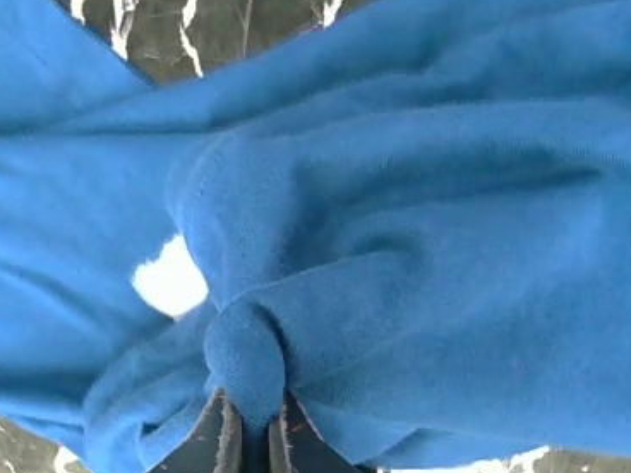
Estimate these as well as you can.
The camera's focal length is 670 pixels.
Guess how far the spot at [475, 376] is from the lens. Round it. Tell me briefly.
In camera coordinates, the spot at [475, 376] has a depth of 7 in.
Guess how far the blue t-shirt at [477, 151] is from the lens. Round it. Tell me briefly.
In camera coordinates, the blue t-shirt at [477, 151] has a depth of 7 in.
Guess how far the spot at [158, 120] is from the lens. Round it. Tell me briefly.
In camera coordinates, the spot at [158, 120] has a depth of 9 in.
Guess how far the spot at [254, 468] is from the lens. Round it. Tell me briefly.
In camera coordinates, the spot at [254, 468] has a depth of 5 in.
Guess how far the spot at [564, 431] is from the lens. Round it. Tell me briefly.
In camera coordinates, the spot at [564, 431] has a depth of 7 in.
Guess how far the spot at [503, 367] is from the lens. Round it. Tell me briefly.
In camera coordinates, the spot at [503, 367] has a depth of 7 in.
